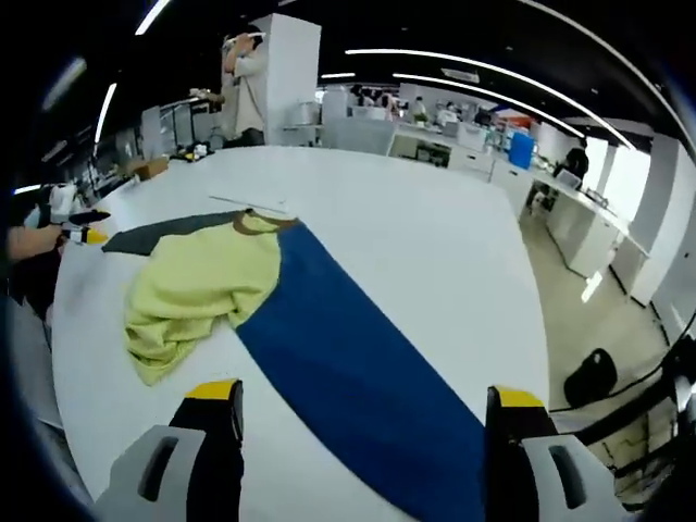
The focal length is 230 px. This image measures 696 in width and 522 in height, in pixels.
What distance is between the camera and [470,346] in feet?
0.719

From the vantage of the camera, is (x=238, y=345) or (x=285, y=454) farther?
(x=238, y=345)

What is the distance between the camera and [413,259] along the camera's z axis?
327mm

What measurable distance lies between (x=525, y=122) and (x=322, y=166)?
6.050 m

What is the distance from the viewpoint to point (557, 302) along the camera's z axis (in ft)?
4.419

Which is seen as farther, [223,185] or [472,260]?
[223,185]

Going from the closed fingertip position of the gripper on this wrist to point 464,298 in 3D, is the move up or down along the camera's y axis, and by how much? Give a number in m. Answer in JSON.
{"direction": "up", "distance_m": 0.030}

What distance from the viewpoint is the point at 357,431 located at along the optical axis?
0.153 metres

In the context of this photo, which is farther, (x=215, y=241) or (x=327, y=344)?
(x=215, y=241)

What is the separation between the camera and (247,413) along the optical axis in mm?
155

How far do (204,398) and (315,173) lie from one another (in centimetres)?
65.4

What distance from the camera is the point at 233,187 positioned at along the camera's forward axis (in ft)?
1.760

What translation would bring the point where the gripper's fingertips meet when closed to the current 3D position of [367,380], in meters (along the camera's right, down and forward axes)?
(-0.004, 0.033, 0.060)

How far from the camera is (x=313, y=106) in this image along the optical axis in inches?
86.26

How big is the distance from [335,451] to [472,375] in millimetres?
145

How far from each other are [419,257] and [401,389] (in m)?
0.203

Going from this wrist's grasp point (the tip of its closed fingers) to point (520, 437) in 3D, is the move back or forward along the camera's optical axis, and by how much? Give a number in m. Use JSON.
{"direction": "back", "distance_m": 0.074}

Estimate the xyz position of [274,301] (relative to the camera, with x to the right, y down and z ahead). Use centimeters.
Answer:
(-9.4, 2.6, 24.5)

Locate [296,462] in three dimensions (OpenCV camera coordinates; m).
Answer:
(-0.048, 0.140, 0.130)

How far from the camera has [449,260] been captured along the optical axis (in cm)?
33.1

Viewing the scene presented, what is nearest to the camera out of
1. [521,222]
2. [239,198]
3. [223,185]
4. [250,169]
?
[239,198]

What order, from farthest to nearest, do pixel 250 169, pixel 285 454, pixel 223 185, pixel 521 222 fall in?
1. pixel 521 222
2. pixel 250 169
3. pixel 223 185
4. pixel 285 454

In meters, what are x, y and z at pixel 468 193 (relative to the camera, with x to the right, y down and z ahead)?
(0.317, -0.249, 0.586)

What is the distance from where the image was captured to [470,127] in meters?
1.657

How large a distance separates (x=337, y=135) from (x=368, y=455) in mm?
1298

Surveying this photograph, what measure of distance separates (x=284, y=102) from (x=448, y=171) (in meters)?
2.986

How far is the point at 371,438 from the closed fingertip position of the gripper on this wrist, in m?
0.072
